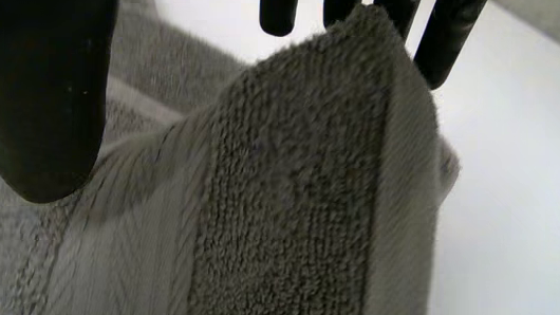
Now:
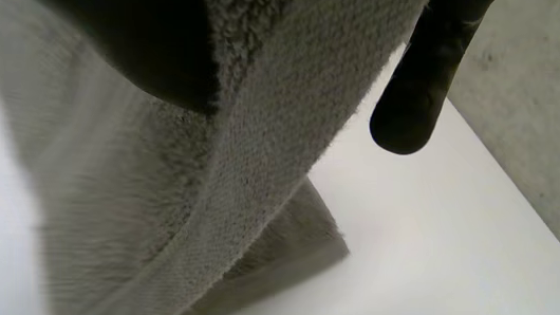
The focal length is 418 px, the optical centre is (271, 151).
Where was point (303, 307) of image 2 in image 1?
[462, 256]
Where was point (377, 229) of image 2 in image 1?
[490, 154]
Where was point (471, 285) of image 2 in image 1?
out of view
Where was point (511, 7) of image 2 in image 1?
out of view
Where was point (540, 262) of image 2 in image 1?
out of view
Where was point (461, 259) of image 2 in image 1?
out of view
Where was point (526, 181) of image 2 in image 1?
out of view
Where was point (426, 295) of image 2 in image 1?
out of view
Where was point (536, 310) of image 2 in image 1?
out of view
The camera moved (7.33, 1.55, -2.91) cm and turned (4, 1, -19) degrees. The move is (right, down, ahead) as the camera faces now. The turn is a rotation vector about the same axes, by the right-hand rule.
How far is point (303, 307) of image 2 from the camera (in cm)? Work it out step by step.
Match in image 1: (462, 256)
Lens distortion: small
Without the rotation = (462, 256) rotated by (-4, -1, 19) degrees = (408, 343)
Disparity in x = 408 - 303 = 105 px
Pixels from centre = 408 - 271 = 137 px
Depth = (focal length * move right - pixels from centre * move ahead) / disparity = (418 * 7.33 - 137 * (-2.91)) / 105 = (3063.94 - (-398.67)) / 105 = 3462.61 / 105 = 33.0 cm
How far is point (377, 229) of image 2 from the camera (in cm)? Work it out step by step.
Match in image 1: (490, 154)
Lens distortion: small
Without the rotation = (490, 154) rotated by (-4, -1, 19) degrees = (465, 253)
Disparity in x = 465 - 377 = 88 px
Pixels from centre = 465 - 271 = 194 px
Depth = (focal length * move right - pixels from centre * move ahead) / disparity = (418 * 7.33 - 194 * (-2.91)) / 88 = (3063.94 - (-564.54)) / 88 = 3628.48 / 88 = 41.2 cm
